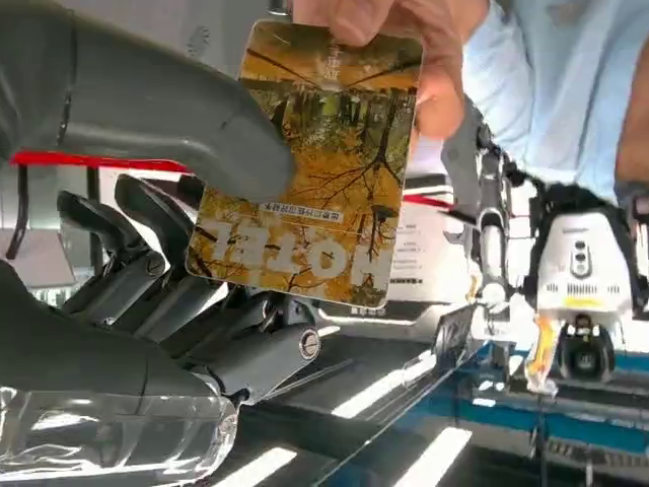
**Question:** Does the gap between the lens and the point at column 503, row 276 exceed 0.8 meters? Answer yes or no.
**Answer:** yes

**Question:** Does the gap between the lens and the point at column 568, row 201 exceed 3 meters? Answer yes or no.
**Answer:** no

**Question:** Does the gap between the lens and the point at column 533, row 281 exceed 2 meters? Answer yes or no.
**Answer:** no

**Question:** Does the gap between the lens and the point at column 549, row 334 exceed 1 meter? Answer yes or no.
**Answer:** yes

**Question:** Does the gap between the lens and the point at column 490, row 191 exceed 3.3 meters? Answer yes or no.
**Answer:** no

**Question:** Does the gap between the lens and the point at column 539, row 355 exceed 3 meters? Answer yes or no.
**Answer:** no

